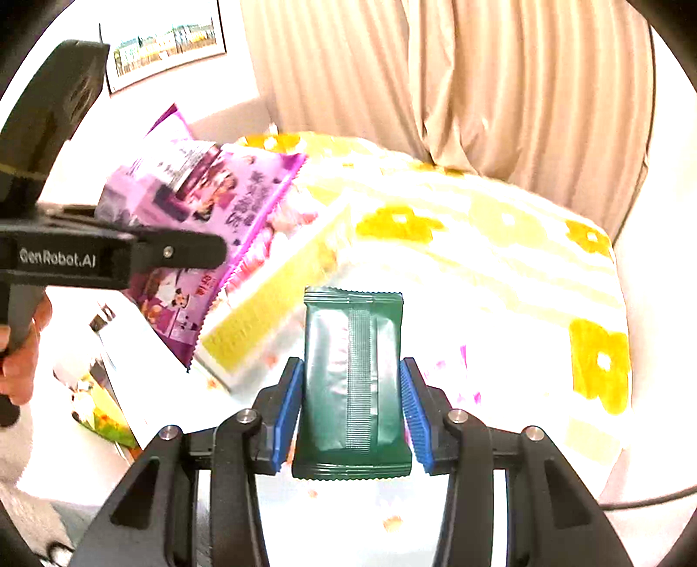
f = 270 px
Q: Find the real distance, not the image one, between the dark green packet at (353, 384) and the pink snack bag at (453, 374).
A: About 19.1 cm, straight-line.
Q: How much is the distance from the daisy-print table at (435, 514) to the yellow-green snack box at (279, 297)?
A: Approximately 30.0 cm.
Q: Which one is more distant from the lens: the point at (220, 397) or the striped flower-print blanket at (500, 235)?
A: The striped flower-print blanket at (500, 235), I'd say.
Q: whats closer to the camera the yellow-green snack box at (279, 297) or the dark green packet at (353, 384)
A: The dark green packet is closer to the camera.
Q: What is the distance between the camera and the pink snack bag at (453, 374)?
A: Around 26.2 cm.
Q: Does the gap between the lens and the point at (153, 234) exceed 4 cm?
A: Yes.
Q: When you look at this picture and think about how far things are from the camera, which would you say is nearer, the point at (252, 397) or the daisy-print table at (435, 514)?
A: The daisy-print table at (435, 514), I think.
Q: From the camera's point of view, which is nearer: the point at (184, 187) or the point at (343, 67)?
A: Pretty sure it's the point at (184, 187).
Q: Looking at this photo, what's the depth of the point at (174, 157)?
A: That's 10.1 cm.
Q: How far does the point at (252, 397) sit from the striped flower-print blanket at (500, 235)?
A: approx 80.5 cm
